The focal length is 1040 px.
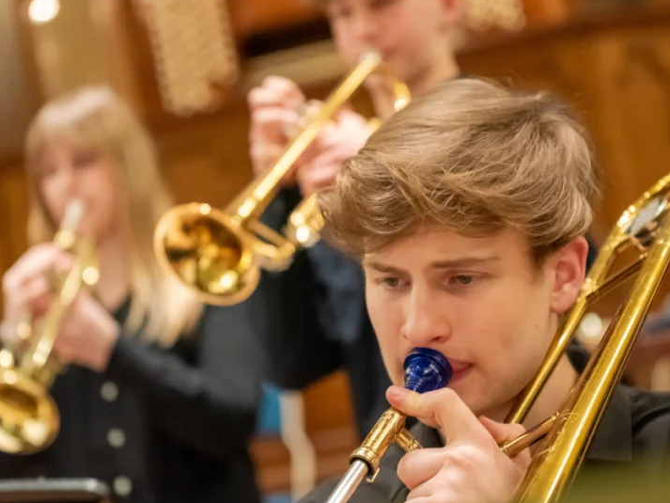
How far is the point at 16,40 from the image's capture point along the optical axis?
5486mm

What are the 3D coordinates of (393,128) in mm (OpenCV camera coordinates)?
(69, -146, 1238)

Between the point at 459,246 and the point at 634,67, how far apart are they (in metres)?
3.83

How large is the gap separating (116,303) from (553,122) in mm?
1258

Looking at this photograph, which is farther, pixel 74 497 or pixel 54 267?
pixel 54 267

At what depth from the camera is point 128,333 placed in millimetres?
2146

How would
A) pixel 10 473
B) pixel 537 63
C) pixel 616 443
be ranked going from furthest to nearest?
pixel 537 63 → pixel 10 473 → pixel 616 443

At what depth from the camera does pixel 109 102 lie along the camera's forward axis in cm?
234

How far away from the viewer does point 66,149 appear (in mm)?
2288

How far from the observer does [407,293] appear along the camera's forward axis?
3.74ft

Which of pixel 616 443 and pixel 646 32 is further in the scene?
pixel 646 32

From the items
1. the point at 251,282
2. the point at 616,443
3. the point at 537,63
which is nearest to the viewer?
the point at 616,443

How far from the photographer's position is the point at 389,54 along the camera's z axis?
1.87 m

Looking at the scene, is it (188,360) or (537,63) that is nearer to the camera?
(188,360)

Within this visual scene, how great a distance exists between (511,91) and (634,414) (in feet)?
1.44

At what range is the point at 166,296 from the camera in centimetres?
217

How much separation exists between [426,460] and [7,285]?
1419mm

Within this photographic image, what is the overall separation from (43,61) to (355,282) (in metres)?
4.20

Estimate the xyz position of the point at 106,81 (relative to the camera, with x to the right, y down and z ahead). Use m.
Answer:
(-1.24, -0.92, 5.69)

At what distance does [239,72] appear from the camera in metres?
6.51

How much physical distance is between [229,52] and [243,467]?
465cm

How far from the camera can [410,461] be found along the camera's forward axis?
967 millimetres

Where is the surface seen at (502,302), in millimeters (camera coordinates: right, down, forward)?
(180, 55, 1124)
